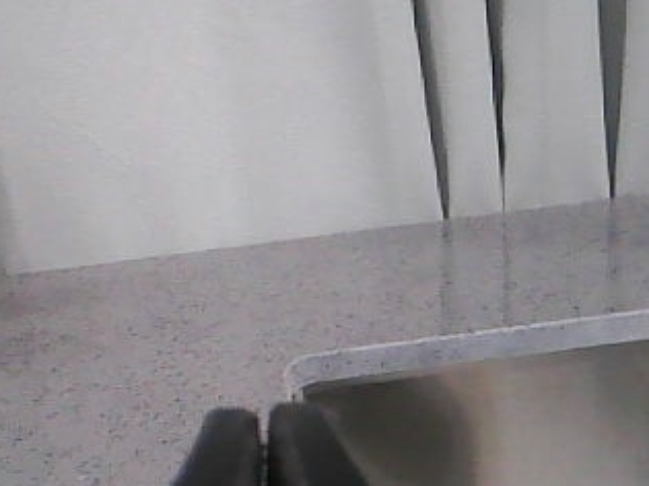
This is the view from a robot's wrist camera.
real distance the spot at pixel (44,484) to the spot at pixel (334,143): 0.33 m.
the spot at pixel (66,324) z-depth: 0.60 m.
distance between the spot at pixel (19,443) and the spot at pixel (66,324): 0.14 m.
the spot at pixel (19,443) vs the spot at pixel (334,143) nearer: The spot at pixel (19,443).
